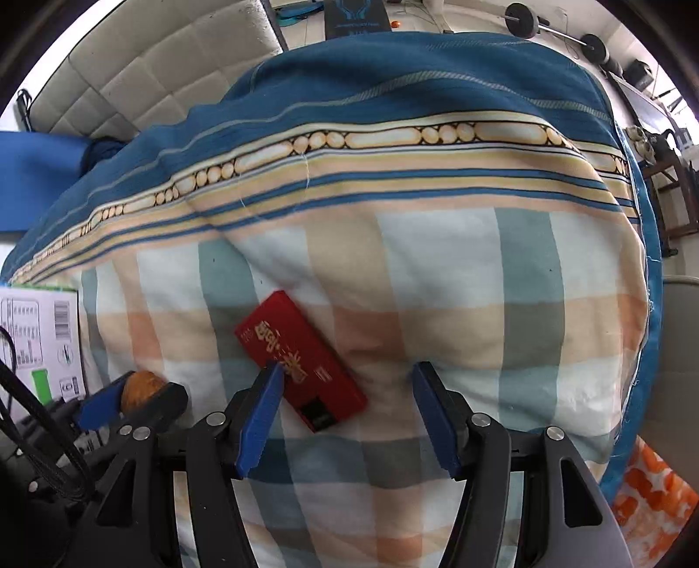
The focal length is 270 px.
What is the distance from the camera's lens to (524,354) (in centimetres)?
9.3

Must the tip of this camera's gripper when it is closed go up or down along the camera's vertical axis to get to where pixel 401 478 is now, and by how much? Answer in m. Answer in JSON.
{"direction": "down", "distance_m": 0.057}

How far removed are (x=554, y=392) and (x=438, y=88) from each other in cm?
14.1

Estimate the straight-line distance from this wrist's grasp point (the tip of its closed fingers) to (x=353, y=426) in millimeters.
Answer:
27

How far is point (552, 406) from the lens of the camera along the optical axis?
90 millimetres

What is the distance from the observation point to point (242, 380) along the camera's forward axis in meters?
0.127

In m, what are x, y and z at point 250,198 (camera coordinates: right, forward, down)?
(-0.044, 0.112, -0.045)

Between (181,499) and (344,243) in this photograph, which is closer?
(344,243)

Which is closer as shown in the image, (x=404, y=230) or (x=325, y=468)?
(x=404, y=230)

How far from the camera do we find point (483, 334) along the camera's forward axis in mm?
95

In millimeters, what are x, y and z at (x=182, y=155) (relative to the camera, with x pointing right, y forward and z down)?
(-94, 118, -81)

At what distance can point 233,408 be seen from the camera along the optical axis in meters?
0.086

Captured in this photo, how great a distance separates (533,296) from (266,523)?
0.650 feet

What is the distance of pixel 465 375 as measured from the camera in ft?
0.335

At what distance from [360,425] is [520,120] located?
0.155m

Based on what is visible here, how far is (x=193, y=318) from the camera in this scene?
0.127 meters

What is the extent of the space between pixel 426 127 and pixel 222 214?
0.101 m

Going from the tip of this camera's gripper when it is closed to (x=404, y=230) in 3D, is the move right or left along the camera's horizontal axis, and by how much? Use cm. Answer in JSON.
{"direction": "right", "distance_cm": 2.0}

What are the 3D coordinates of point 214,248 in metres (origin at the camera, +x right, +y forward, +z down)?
(-0.067, 0.124, -0.025)

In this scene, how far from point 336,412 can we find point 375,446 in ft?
0.093

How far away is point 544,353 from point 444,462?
0.217ft

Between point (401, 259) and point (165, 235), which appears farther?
point (165, 235)

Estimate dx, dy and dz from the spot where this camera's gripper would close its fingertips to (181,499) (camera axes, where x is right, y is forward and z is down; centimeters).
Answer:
(-12.5, 0.0, 11.5)

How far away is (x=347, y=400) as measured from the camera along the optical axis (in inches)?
4.47

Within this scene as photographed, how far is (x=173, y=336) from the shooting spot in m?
0.129
